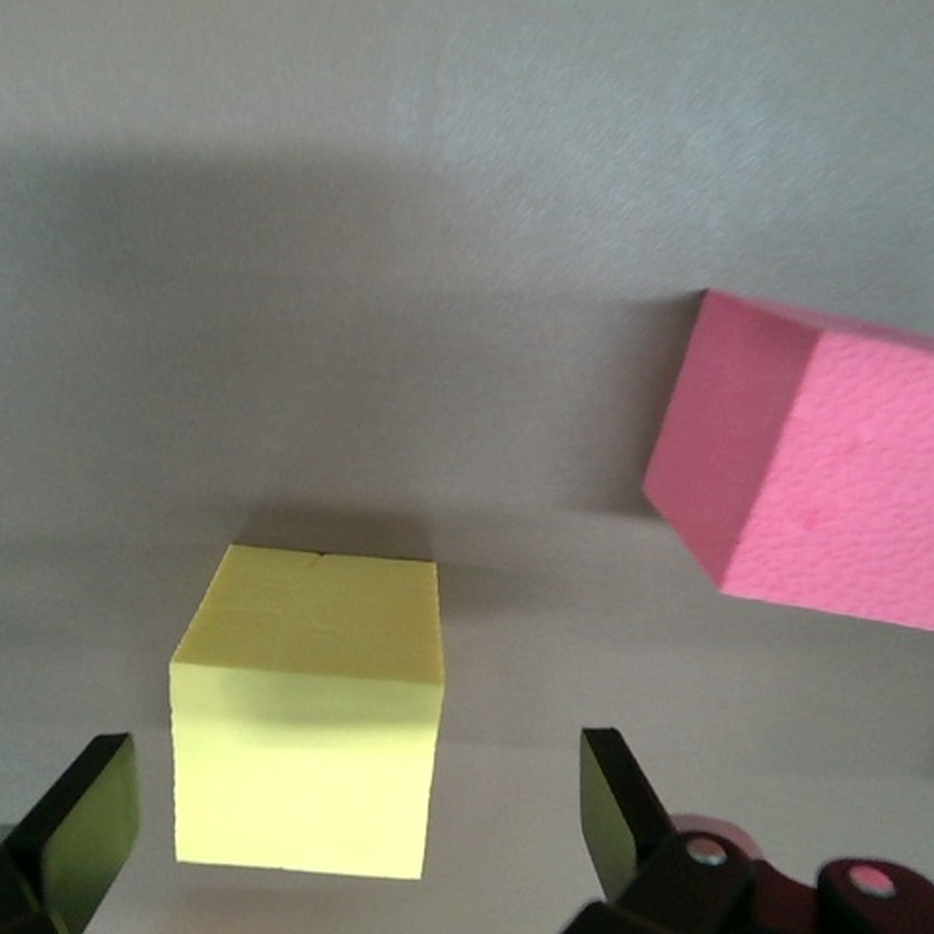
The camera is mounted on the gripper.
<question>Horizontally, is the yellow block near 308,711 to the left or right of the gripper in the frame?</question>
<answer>left</answer>
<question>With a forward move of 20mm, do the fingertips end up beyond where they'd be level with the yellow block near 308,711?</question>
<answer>yes</answer>
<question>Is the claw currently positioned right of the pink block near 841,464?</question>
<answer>no</answer>
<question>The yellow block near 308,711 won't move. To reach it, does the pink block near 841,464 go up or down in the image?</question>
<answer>down</answer>
